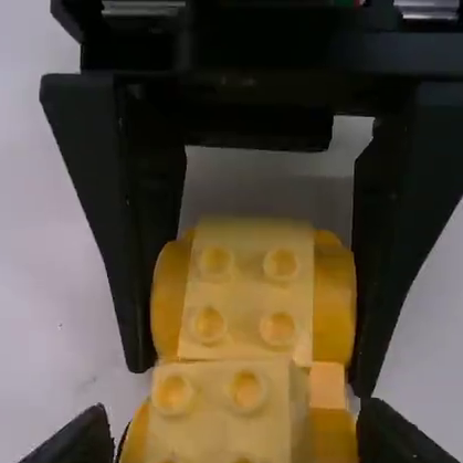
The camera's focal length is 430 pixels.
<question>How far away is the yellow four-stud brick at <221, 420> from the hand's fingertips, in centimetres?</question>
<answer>0.9</answer>
